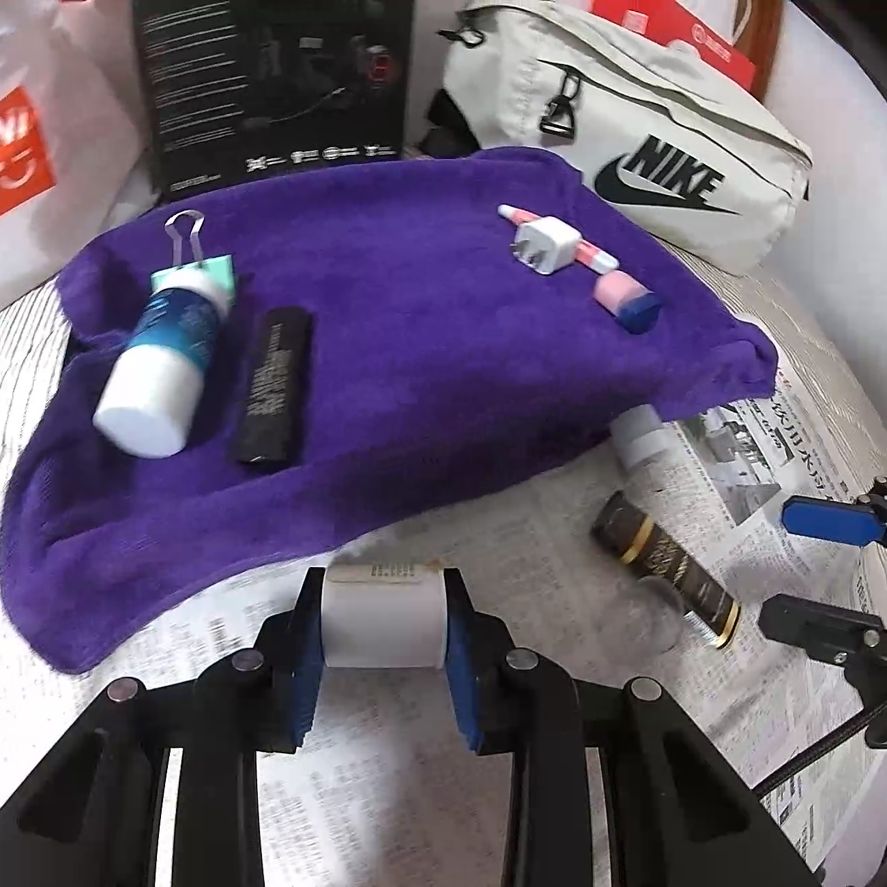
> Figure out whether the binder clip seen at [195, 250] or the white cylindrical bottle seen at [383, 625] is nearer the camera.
The white cylindrical bottle, by the look of it.
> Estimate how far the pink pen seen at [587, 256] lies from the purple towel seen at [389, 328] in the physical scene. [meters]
Estimated: 0.147 meters.
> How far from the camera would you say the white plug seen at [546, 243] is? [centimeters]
19.4 centimeters.
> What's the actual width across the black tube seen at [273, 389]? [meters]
About 0.023 meters across.
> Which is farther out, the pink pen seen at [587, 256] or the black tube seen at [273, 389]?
the pink pen
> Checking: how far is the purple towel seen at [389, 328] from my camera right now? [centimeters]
About 18.0 centimeters.
